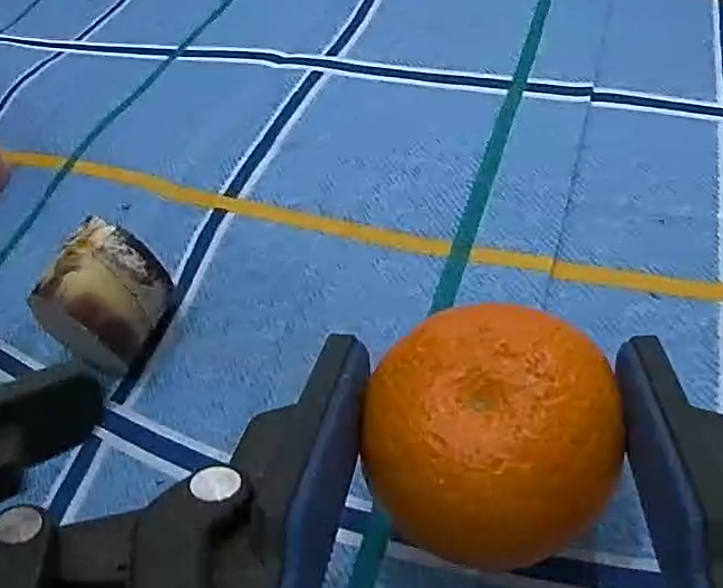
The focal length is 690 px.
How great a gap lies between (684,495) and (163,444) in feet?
0.410

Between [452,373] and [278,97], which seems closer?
[452,373]

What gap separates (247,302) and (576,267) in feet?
0.293

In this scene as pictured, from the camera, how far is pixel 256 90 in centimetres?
25.3

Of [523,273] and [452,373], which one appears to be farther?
[523,273]

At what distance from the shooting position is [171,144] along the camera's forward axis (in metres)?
0.241

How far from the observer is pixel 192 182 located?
0.224 meters

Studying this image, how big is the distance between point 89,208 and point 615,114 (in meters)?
0.183

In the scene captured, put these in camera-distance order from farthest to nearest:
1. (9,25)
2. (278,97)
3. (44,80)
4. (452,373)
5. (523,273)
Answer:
(9,25)
(44,80)
(278,97)
(523,273)
(452,373)

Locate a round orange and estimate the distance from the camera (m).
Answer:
(492,435), 0.100 m

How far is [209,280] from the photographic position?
7.68 inches

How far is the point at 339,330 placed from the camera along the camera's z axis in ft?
0.579

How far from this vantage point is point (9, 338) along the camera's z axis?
0.640ft

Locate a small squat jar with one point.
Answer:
(104,292)

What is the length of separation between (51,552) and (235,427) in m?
0.089

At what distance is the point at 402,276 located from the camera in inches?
7.25

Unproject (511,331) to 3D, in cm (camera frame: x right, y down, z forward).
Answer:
(2.4, 0.6, 11.0)

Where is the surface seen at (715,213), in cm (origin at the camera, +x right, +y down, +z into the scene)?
(10.0, -2.1, 17.4)

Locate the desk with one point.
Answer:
(704, 190)

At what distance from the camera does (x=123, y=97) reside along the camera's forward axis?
269 millimetres
